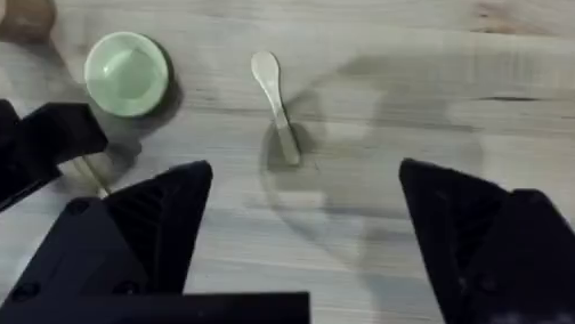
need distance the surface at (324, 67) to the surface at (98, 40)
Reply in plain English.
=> 0.22 meters
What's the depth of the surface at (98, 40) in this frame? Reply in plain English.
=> It's 0.40 meters away.
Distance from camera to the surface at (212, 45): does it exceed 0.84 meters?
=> no
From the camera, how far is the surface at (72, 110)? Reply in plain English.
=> The depth is 0.33 meters.
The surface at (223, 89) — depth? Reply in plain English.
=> 0.40 meters, roughly.
